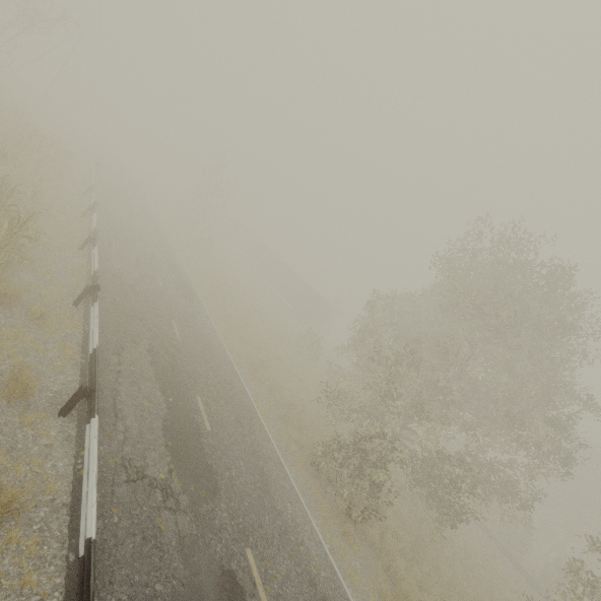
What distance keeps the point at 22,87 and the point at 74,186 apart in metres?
30.0

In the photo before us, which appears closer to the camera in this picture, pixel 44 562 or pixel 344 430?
pixel 44 562

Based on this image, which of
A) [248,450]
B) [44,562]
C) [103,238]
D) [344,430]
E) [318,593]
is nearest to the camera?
[44,562]

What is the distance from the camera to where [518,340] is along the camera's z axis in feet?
55.8

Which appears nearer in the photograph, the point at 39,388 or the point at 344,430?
the point at 39,388

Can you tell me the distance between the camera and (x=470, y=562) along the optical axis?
60.2ft

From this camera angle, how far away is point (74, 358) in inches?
347

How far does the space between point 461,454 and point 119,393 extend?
15.6 metres

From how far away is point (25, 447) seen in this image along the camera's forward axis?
612 cm

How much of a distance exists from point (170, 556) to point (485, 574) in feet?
67.5

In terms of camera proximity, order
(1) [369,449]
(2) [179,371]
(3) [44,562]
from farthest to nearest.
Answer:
1. (1) [369,449]
2. (2) [179,371]
3. (3) [44,562]

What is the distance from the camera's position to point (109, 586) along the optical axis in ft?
16.9

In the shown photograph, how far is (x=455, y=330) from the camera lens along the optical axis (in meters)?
19.4

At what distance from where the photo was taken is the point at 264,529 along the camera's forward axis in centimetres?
856

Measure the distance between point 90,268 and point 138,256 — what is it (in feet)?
18.5

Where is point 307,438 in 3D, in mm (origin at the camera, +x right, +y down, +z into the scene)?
(322, 6933, 16405)

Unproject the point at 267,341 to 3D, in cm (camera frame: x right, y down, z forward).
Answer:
(-262, 325, 2562)

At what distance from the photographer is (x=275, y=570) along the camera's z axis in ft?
25.4

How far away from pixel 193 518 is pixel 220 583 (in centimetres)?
135

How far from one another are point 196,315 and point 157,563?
1342cm

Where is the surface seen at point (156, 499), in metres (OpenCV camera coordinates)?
(-3.09, 4.29, 6.97)

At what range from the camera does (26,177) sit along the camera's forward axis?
646 inches

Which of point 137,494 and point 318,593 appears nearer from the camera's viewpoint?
point 137,494
